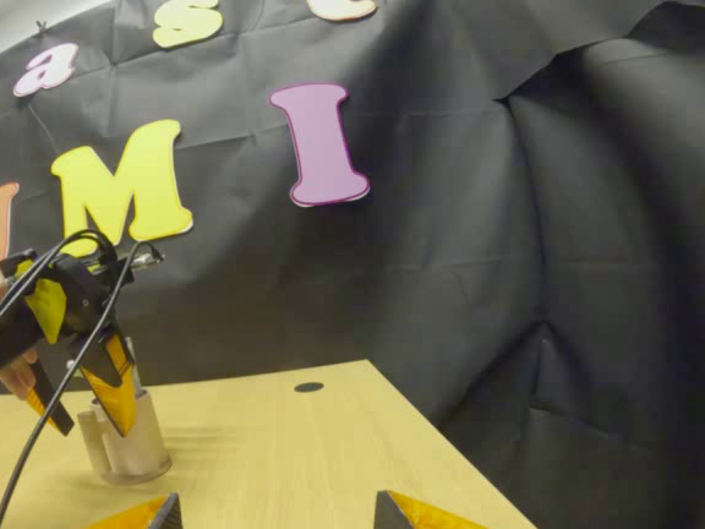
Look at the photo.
Calculate the distance from the point at <104, 398> to the point at <555, 98>.
[A] 12.6 inches
[B] 21.1 inches
[C] 35.2 inches
[C] 35.2 inches
How far is the point at <56, 356> beyond the point at <555, 98> as seen from the camera?
[A] 2.2 inches
[B] 4.0 inches
[C] 1.2 inches
[D] 0.7 inches
[B] 4.0 inches
How far from the camera would you say the point at <589, 270> is?
[A] 53.3 inches
[B] 36.7 inches
[C] 25.3 inches
[C] 25.3 inches
Can you tell me whether the point at <250, 260> or the point at <104, 398> is closer to the camera?
[A] the point at <104, 398>
[B] the point at <250, 260>
[A] the point at <104, 398>
What distance is the point at <37, 83> from the camera at?
[A] 30.5 inches
[B] 52.8 inches
[A] 30.5 inches
Looking at this photo, what's the depth of the point at <364, 60>?
[A] 135.5 inches
[B] 30.6 inches
[C] 14.5 inches
[D] 64.4 inches
[B] 30.6 inches
